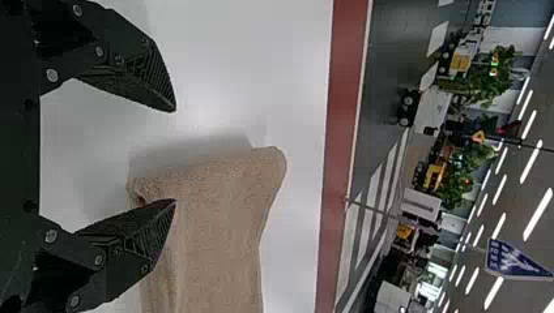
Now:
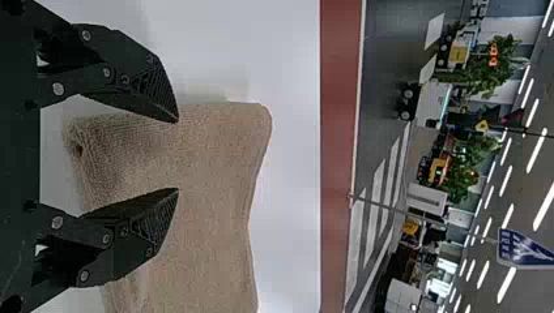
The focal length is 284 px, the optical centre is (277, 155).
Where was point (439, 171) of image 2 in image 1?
[435, 177]
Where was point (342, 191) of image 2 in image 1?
[340, 192]
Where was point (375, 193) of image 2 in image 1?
[370, 198]
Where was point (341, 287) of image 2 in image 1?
[333, 288]
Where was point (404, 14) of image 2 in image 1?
[408, 23]
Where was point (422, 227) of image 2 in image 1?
[415, 231]
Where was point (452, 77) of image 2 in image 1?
[452, 85]
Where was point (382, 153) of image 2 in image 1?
[379, 157]
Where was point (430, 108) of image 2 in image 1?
[429, 116]
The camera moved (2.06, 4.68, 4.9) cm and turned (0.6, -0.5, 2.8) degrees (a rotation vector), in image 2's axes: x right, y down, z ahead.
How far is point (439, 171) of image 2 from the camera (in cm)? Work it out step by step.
In image 1: (435, 177)
Lens distortion: small
Without the rotation = (435, 177) rotated by (-0.6, 0.5, -2.8) degrees = (439, 172)
Parallax in y = 172 - 171 = 1 px, too small to triangulate
Depth by eye ~ 830.9 cm
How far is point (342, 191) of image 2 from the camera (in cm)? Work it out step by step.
In image 1: (340, 192)
Lens distortion: small
Without the rotation = (340, 192) rotated by (-0.6, 0.5, -2.8) degrees = (345, 192)
Parallax in x = 345 - 342 = 3 px, too small to triangulate
Depth by eye ~ 334.5 cm
